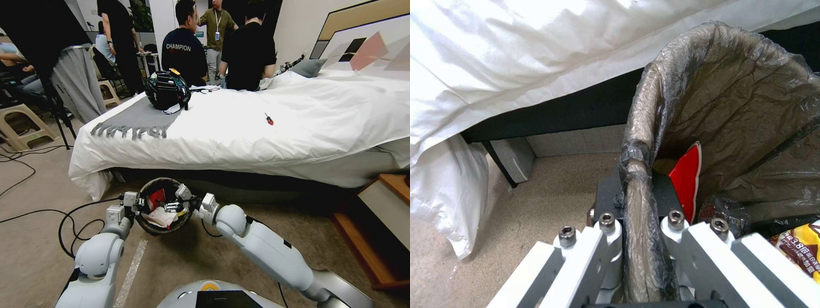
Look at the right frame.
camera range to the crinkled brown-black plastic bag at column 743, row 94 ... 19.4 cm
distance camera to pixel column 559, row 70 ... 40.8 cm
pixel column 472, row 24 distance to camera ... 36.6 cm
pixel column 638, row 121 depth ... 12.1 cm
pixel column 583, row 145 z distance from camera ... 72.9 cm
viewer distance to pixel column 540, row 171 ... 73.2 cm
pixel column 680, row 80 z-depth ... 14.6 cm
